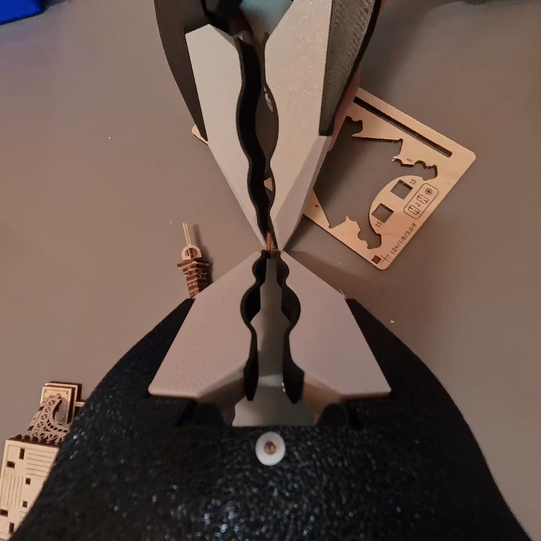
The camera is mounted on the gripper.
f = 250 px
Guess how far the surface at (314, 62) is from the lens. Around 9.4 centimeters.
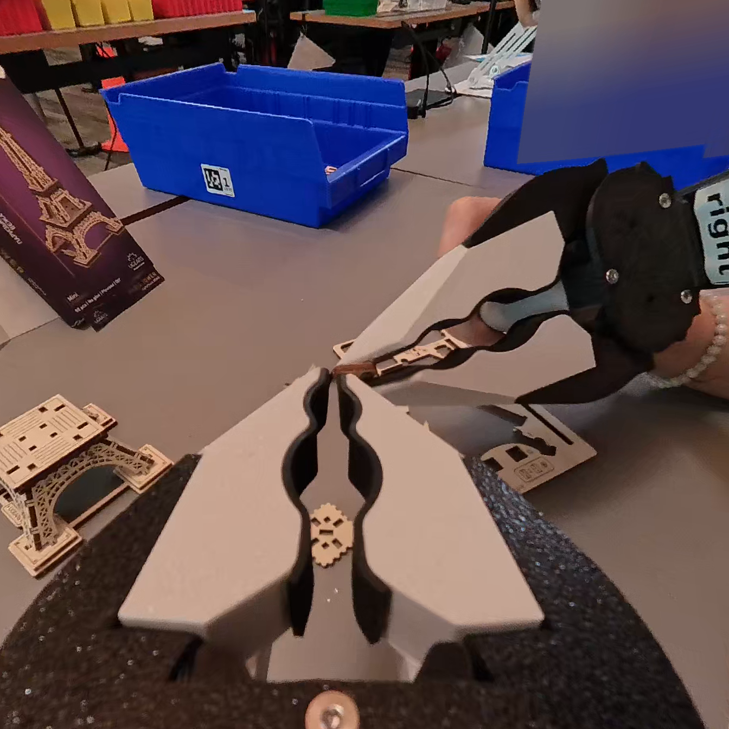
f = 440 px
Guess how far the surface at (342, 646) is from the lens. Around 17.2 centimeters.
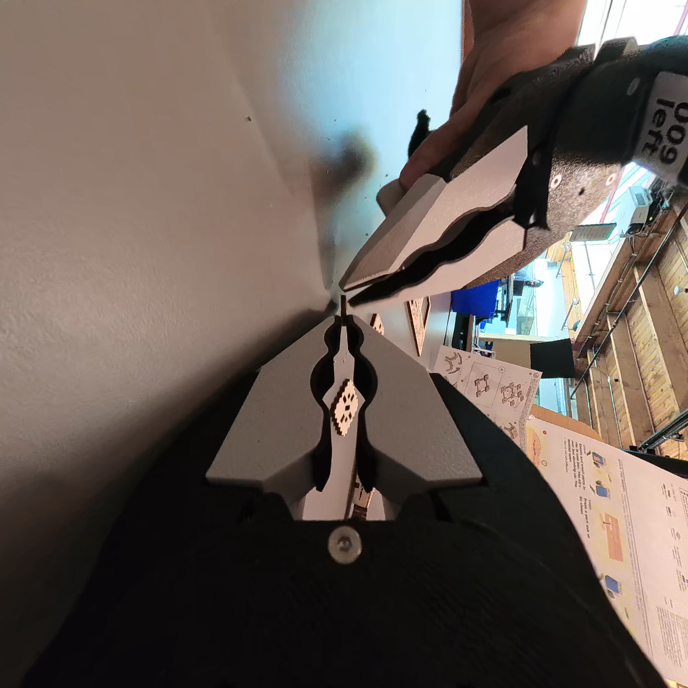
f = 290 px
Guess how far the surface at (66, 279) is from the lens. Around 5.6 centimeters.
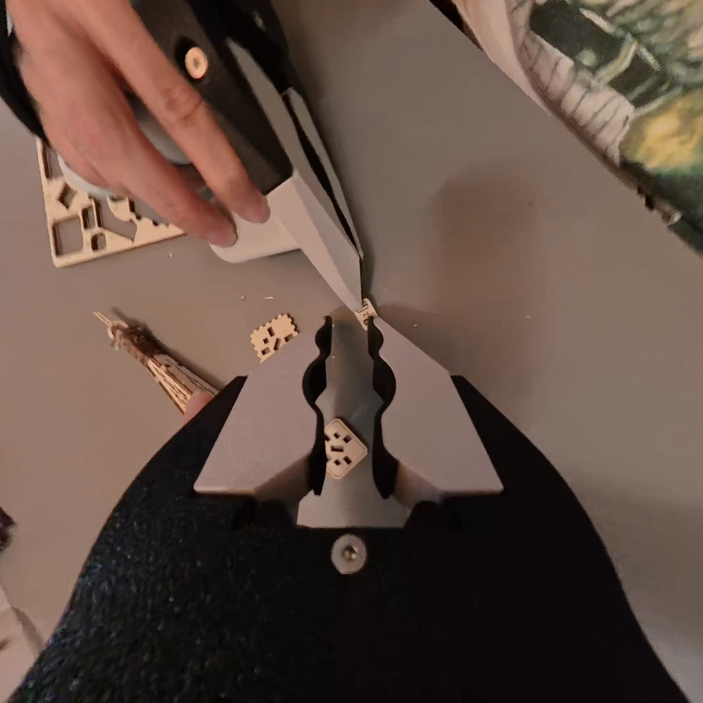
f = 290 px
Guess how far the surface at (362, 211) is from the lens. Around 15.7 centimeters.
